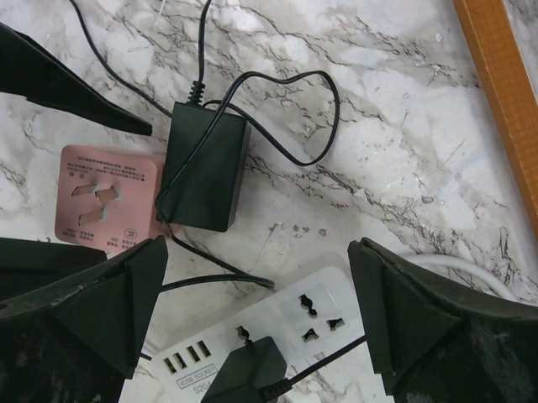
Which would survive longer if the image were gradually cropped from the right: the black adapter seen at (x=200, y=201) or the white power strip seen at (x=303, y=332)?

the black adapter

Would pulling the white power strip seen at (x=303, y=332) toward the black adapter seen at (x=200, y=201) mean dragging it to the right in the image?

no

